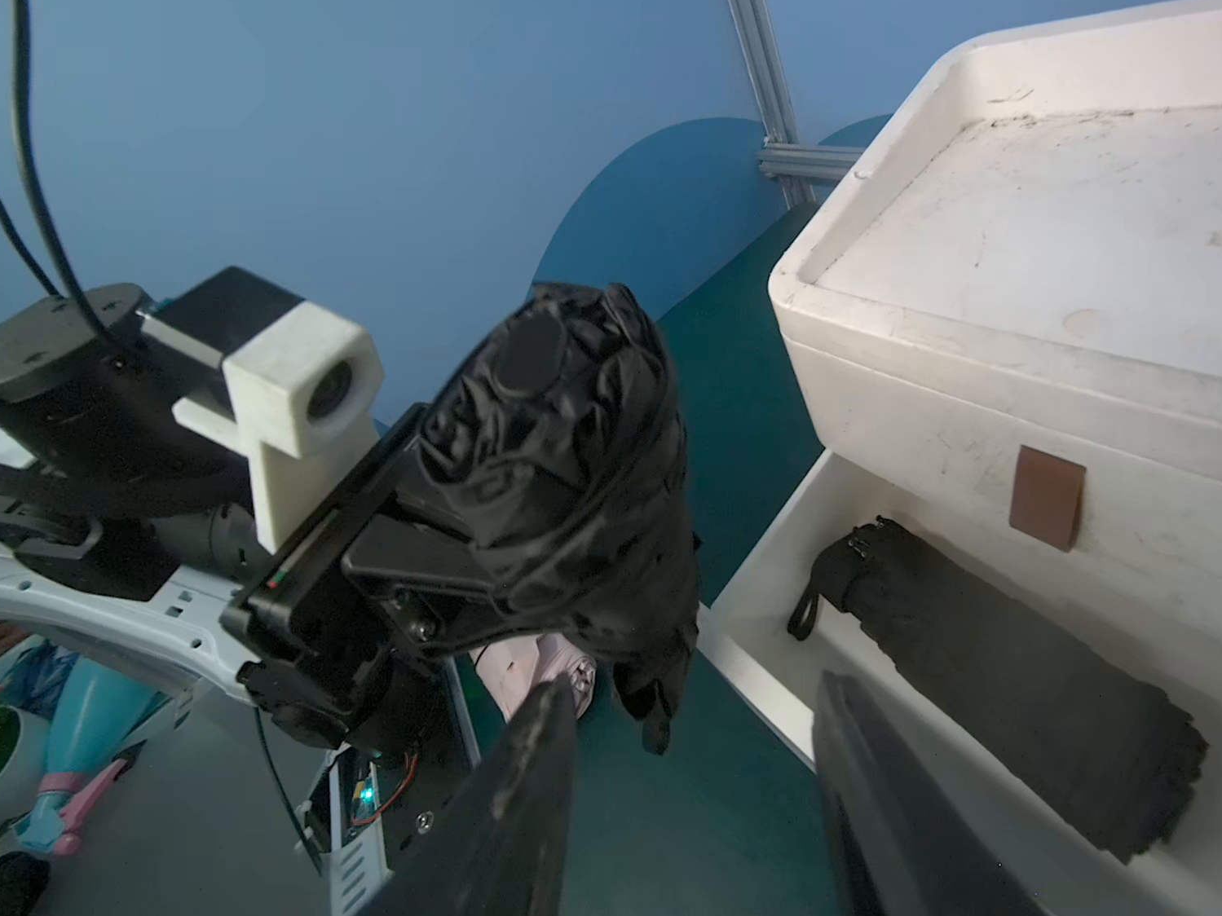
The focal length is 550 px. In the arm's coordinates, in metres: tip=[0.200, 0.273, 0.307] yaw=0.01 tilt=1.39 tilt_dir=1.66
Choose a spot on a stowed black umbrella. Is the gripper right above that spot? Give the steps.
Stowed black umbrella: pixel (1000, 662)
Going straight down, the gripper lands at: (780, 840)
Gap right in the image ≈ 0.078 m
Gap up in the image ≈ 0.082 m
Image right, in the arm's axes = (cos(yaw), sin(yaw)) = (cos(0.01), sin(0.01)) = (1.000, 0.010)
Image up, in the arm's axes = (-sin(yaw), cos(yaw)) = (-0.010, 1.000)
Move = gap right × image right + gap up × image up = 0.078 × (1.000, 0.010) + 0.082 × (-0.010, 1.000) = (0.077, 0.083) m
Goal = tip + move = (0.200, 0.273) + (0.077, 0.083) = (0.277, 0.356) m
Length of the move = √(0.077² + 0.083²) = 0.113 m
Lined up (within 0.02 m)? 0.113 ≥ 0.02, so no
